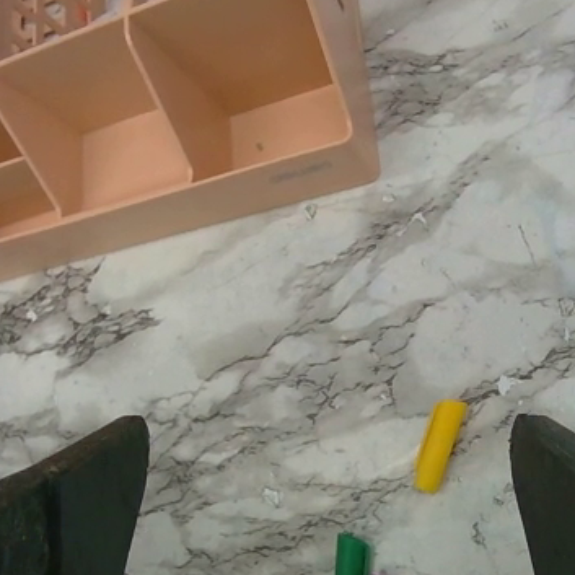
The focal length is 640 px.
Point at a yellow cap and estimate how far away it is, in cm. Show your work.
Position in the image: (438, 445)
Opposite edges: (421, 491), (453, 400)
Apparent size = √((453 - 421)² + (491 - 400)²) = 96 px
Actual size ≈ 4.1 cm
Distance from the camera = focal length · actual size / apparent size = 640 · 4.1 / 96 = 27.3 cm
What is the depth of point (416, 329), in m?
0.300
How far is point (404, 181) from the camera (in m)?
0.316
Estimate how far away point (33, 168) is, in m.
0.318
